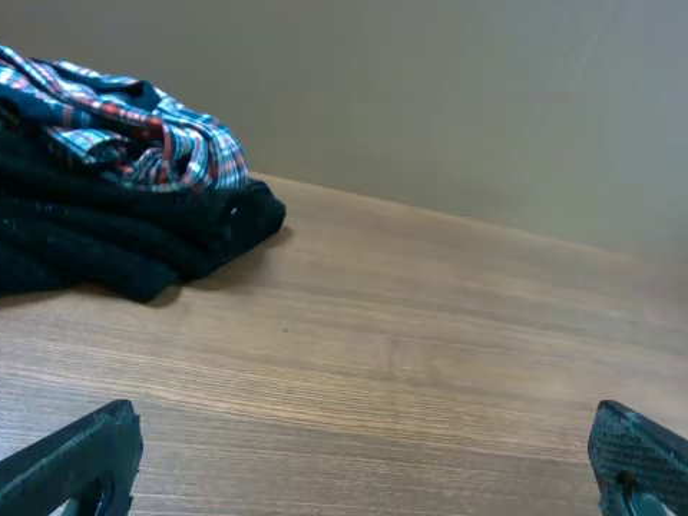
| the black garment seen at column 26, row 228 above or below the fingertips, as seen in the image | above |
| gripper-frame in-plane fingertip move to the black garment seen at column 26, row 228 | left 235 millimeters and down 48 millimeters |
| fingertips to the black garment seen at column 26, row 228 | 326 millimeters |
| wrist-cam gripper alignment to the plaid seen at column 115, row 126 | left 197 millimeters and up 7 millimeters |
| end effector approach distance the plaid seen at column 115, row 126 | 295 millimeters |
